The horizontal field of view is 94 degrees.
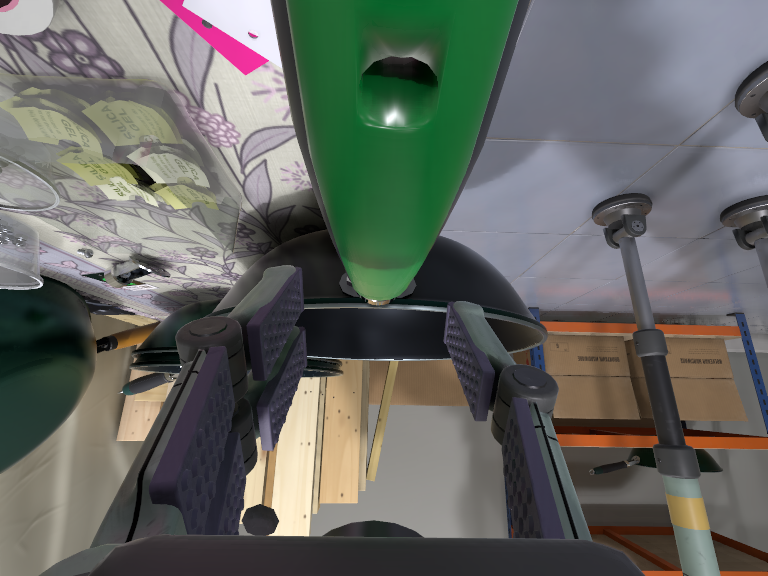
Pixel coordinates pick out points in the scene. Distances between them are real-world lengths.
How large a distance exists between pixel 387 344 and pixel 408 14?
491 millimetres

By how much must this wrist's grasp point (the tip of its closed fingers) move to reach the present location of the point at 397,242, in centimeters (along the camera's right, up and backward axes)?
(0.6, 2.8, 6.5)

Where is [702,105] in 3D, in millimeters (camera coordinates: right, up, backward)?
(407, 233, -459)

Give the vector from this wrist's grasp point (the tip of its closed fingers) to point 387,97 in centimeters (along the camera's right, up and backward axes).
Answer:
(0.4, 4.0, 9.2)

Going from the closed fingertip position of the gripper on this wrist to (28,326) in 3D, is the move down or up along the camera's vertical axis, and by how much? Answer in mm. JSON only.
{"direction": "down", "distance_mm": 24}

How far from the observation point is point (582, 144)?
1.747 ft

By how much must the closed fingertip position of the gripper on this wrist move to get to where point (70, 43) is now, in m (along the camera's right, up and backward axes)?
(-0.129, 0.123, -0.021)

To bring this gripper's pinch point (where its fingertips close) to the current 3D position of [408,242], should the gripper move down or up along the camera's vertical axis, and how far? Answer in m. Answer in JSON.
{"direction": "up", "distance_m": 0.028}

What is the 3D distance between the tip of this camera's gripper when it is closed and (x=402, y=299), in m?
0.084

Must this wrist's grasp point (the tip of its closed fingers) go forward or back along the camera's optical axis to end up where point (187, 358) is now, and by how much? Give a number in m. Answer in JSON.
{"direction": "back", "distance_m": 0.046}

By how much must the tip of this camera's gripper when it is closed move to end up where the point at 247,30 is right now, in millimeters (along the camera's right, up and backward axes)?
(-51, 121, -11)

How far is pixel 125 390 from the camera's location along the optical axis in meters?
0.719

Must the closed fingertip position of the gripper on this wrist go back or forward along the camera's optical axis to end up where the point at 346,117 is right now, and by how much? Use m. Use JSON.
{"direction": "back", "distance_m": 0.092}

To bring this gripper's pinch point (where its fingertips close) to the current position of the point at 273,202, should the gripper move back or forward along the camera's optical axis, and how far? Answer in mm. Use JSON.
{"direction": "forward", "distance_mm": 144}

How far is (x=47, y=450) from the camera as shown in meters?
0.658

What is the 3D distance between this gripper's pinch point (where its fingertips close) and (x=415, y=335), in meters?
0.372

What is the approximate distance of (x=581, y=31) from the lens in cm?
37.0

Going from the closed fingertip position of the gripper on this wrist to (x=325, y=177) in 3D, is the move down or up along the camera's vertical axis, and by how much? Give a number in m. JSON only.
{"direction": "up", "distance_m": 0.035}
